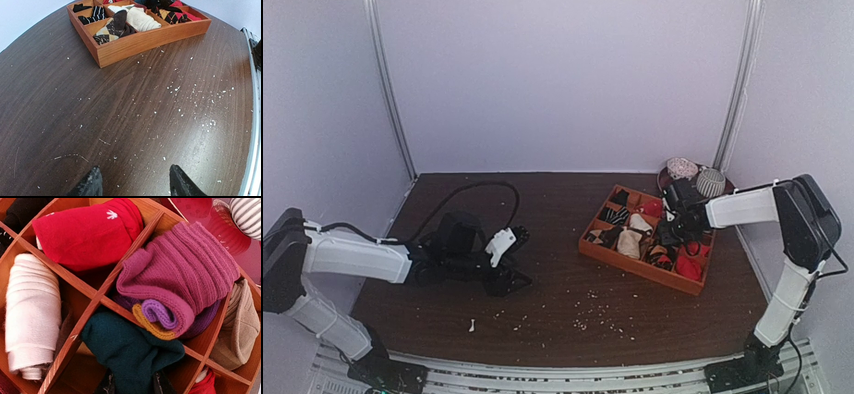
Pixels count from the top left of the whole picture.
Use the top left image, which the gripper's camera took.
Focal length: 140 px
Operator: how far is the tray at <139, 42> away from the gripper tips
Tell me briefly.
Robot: Approximately 0.230 m.
